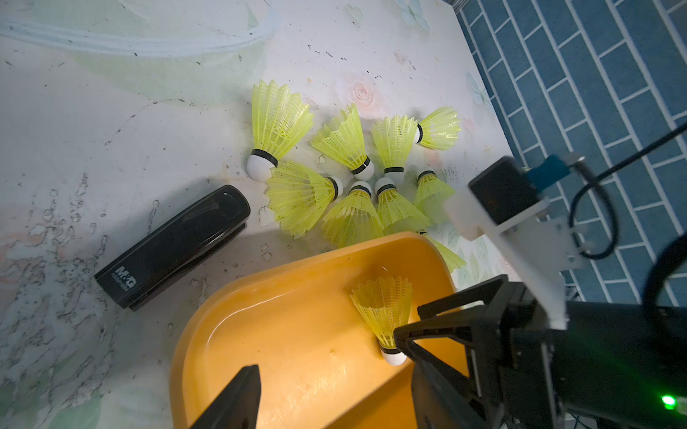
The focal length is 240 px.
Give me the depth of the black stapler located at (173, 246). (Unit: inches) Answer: Roughly 6.3 inches.
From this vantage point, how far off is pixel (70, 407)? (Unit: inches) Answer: The camera is 5.3 inches from pixel (70, 407).
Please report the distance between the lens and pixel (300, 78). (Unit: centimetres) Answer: Roughly 31.7 centimetres.
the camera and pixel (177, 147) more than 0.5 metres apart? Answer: no
